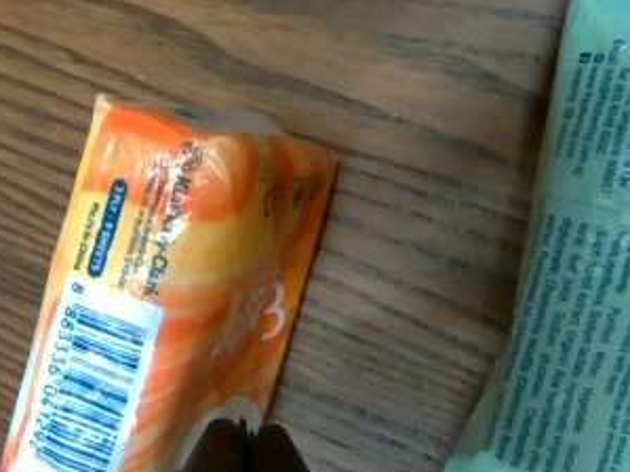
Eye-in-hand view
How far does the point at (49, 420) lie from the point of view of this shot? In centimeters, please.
10.0 centimeters
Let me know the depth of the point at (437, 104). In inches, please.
5.3 inches
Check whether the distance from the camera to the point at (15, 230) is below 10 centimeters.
no
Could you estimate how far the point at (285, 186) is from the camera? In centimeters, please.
11.5 centimeters
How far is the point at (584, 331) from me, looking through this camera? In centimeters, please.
10.9 centimeters
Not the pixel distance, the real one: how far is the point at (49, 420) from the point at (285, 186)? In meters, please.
0.052 meters
